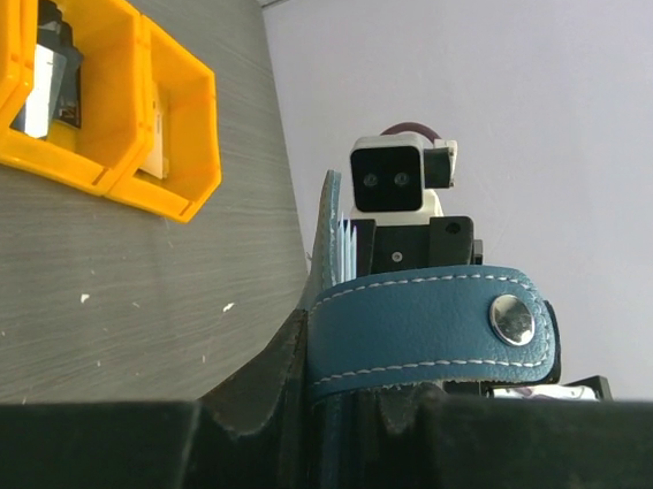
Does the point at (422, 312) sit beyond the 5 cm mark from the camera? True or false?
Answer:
True.
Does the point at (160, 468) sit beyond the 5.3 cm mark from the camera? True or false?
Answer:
False.
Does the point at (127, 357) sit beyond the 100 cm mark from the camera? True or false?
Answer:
False.
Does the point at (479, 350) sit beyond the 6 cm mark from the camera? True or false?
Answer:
True.
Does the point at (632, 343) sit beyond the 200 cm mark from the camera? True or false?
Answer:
False.
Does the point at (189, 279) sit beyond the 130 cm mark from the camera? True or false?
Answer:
False.
